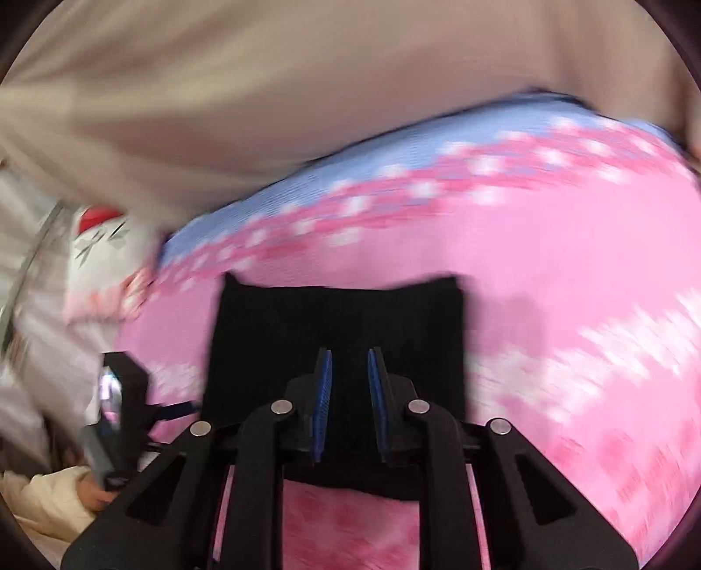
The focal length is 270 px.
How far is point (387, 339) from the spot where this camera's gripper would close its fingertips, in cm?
12.1

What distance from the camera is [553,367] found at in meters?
0.164

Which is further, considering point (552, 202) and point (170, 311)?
point (170, 311)

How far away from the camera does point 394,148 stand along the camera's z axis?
0.396 meters

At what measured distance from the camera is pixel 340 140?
40.9cm

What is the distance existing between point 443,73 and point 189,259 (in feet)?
2.185

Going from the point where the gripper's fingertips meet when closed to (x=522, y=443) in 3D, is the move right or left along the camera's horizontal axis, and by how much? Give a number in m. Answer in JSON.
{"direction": "right", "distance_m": 0.048}

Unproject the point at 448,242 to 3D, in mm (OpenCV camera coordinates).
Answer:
(105, -45, 273)

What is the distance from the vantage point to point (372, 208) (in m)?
0.358

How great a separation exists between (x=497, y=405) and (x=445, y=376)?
5.2cm

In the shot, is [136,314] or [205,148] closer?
[205,148]

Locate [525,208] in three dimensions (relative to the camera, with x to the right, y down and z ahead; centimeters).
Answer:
(19.4, -8.5, 24.3)

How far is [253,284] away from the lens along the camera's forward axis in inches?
15.75

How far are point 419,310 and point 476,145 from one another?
262 millimetres

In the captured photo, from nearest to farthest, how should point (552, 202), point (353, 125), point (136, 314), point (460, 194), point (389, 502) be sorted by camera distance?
point (389, 502) < point (552, 202) < point (460, 194) < point (353, 125) < point (136, 314)

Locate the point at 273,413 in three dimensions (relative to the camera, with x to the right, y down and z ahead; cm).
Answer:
(-2.4, 4.0, 7.4)

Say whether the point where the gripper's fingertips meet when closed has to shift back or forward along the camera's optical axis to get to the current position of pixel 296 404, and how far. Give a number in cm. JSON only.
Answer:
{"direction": "back", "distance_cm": 4.5}

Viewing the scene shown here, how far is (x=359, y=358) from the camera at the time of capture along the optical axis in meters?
0.247

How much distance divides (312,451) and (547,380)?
196 mm

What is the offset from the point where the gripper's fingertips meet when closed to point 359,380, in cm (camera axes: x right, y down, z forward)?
(0.7, 5.1, 10.7)

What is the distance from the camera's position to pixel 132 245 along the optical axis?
60.3 cm

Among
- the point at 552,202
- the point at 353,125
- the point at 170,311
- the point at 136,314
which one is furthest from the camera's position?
the point at 136,314

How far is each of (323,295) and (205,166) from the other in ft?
1.272

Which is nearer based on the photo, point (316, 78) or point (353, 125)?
point (316, 78)

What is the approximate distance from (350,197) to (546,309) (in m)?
0.308

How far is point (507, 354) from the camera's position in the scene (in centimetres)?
19.0

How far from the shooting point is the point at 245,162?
1.465ft
